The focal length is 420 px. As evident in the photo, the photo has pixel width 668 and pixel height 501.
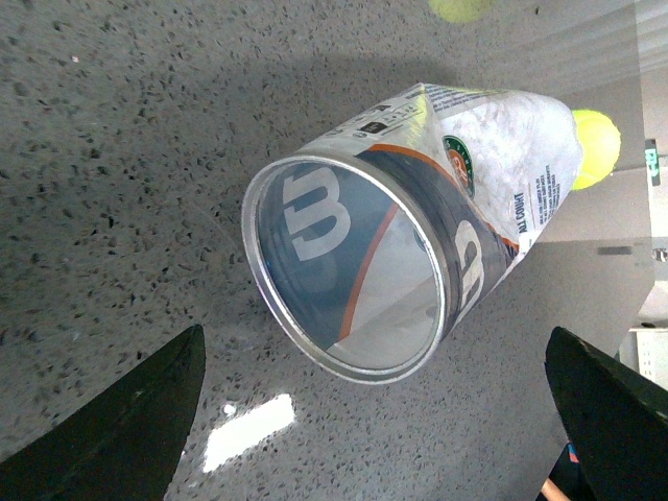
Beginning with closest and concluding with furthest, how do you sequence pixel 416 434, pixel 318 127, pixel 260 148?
pixel 260 148
pixel 318 127
pixel 416 434

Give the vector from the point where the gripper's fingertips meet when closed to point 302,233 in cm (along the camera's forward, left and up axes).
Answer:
(4.6, 2.0, 3.0)

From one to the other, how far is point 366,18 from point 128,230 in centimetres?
16.6

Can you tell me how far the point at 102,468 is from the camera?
63 mm

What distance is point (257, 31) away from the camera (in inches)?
6.34

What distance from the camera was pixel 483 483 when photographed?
280 mm

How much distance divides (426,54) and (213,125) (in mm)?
169

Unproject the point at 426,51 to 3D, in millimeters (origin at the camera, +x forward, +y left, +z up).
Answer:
(257, -58, 127)

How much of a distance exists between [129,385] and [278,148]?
11.2 centimetres

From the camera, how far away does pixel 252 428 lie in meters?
0.15

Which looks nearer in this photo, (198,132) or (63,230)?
(63,230)

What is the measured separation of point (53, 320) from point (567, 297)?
0.47 meters

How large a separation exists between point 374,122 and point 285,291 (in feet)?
0.22

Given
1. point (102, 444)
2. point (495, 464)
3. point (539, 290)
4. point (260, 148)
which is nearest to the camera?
point (102, 444)

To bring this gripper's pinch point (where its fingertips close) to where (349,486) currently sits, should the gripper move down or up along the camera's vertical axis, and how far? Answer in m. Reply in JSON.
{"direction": "down", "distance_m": 0.082}

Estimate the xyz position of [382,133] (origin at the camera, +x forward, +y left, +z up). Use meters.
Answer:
(0.124, -0.015, 0.037)

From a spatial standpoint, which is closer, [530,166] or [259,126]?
[259,126]

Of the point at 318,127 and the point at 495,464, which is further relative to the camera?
the point at 495,464

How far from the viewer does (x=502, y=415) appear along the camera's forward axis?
1.013ft

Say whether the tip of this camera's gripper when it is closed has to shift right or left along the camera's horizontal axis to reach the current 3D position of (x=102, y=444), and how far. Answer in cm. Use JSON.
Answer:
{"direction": "left", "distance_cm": 4.4}

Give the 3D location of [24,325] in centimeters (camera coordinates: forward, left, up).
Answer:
(10.3, 7.7, -1.7)

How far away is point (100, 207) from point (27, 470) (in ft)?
0.25

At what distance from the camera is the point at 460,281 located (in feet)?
0.39

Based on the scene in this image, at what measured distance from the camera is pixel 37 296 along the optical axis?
10.5 cm

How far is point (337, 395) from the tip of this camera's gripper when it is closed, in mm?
90

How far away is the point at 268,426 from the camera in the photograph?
15.6cm

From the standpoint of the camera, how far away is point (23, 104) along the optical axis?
105mm
